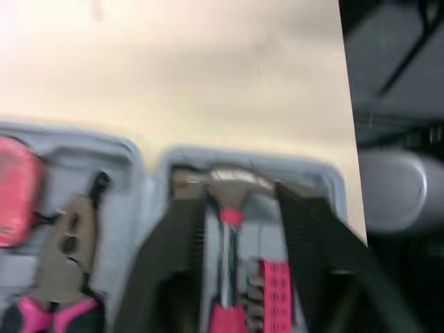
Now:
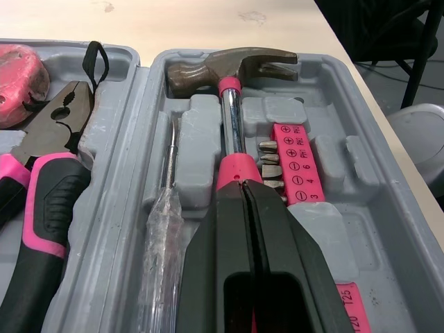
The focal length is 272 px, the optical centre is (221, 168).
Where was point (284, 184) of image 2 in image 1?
[262, 328]
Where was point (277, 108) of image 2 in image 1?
[270, 241]
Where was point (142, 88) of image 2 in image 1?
[145, 208]
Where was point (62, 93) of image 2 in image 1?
[67, 214]
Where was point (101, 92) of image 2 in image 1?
[105, 212]
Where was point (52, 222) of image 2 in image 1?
out of view
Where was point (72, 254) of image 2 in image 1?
out of view
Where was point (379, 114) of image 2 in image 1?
[362, 218]
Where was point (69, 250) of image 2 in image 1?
out of view
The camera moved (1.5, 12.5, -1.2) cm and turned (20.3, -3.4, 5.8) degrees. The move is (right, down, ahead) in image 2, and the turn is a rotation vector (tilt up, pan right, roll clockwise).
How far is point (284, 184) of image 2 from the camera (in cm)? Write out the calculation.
Match in image 1: (262, 328)
Lens distortion: small
Without the rotation = (262, 328) rotated by (-20.3, 3.4, -5.8) degrees = (325, 497)
Shift in y = 497 - 184 = 313 px
Pixels from centre = 497 - 168 = 329 px
Depth = (focal length * move down - pixels from centre * move ahead) / shift = (272 * 12.5 - 329 * (-1.2)) / 313 = (3400 - (-394.8)) / 313 = 3794.8 / 313 = 12.1 cm
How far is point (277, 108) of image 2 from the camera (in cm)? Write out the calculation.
Match in image 1: (270, 241)
Lens distortion: small
Without the rotation = (270, 241) rotated by (-20.3, 3.4, -5.8) degrees = (312, 355)
Shift in y = 355 - 108 = 247 px
Pixels from centre = 355 - 168 = 187 px
Depth = (focal length * move down - pixels from centre * move ahead) / shift = (272 * 12.5 - 187 * (-1.2)) / 247 = (3400 - (-224.4)) / 247 = 3624.4 / 247 = 14.7 cm
